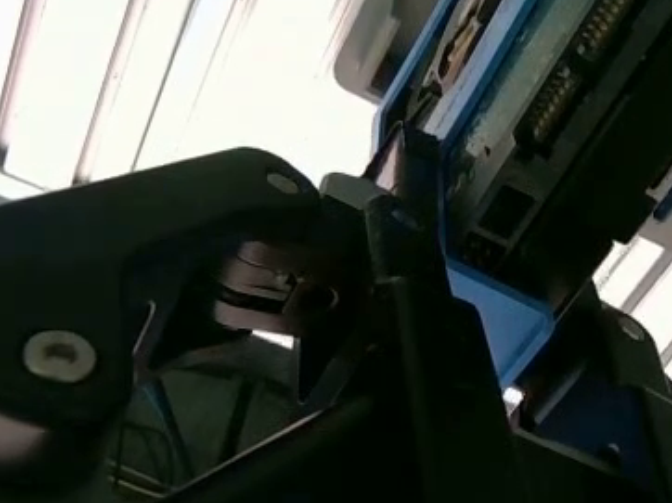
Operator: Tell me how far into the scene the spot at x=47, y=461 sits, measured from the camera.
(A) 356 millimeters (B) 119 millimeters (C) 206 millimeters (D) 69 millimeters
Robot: D
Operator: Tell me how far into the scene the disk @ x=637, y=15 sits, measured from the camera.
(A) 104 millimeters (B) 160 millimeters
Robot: A
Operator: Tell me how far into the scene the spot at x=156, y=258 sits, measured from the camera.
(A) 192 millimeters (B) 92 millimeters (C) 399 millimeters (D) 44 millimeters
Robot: B
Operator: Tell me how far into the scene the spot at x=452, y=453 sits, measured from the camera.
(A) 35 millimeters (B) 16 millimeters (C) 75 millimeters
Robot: C
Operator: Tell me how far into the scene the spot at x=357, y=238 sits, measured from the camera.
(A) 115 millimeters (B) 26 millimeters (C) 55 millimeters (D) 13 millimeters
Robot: A
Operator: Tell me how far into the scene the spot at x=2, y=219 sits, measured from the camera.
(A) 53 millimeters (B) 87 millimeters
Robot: B
